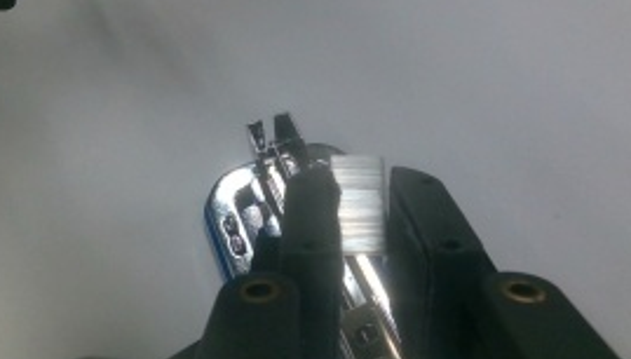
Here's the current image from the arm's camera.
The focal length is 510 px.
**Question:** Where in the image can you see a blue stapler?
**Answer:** x=231, y=217

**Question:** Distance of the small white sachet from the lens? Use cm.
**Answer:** I don't see the small white sachet anywhere in the frame.

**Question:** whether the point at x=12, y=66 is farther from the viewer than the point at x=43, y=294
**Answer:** Yes

